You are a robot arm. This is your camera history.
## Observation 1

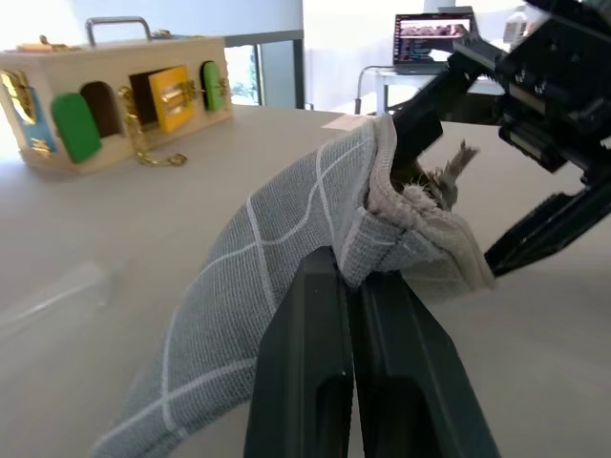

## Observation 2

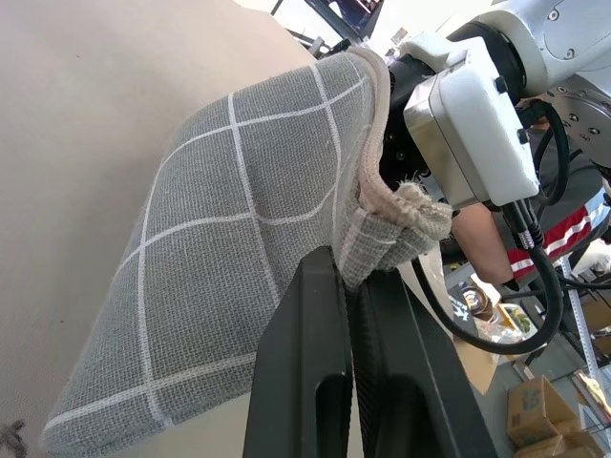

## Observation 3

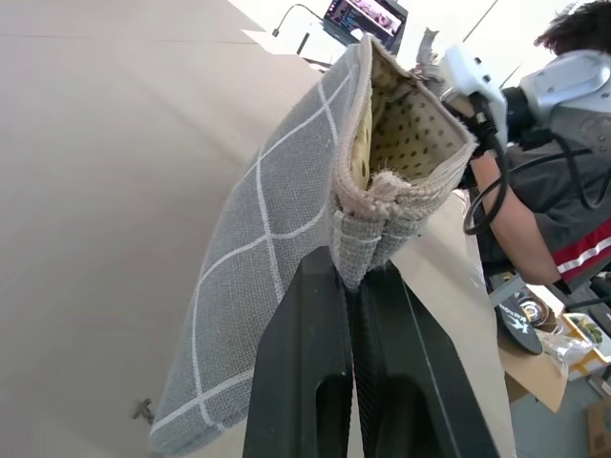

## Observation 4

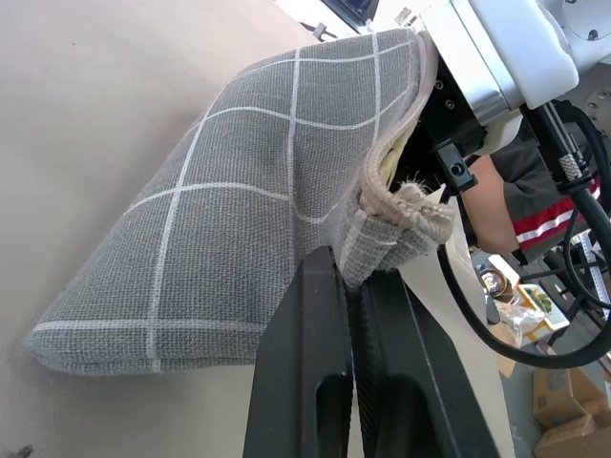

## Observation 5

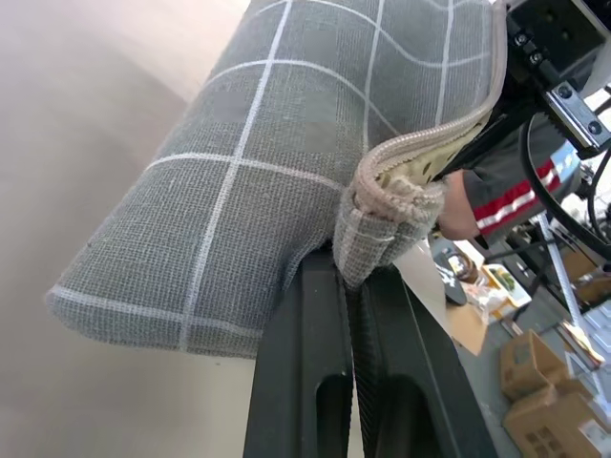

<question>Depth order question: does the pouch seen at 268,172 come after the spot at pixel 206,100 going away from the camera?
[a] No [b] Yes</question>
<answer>a</answer>
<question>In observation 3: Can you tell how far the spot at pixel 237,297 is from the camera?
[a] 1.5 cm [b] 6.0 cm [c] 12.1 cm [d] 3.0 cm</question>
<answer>c</answer>
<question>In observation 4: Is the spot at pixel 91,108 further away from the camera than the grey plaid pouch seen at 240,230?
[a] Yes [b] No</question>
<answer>a</answer>
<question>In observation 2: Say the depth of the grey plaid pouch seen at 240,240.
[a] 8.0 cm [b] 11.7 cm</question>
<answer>b</answer>
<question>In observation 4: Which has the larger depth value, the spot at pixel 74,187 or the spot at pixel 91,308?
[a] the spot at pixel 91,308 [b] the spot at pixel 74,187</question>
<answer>b</answer>
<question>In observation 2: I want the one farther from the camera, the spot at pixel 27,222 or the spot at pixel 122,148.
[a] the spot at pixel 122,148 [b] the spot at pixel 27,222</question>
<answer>a</answer>
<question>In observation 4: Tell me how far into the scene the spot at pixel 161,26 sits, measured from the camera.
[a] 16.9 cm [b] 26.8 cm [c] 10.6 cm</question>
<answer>b</answer>
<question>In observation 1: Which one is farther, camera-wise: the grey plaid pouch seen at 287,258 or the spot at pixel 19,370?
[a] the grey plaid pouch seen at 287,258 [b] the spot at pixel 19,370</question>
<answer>b</answer>
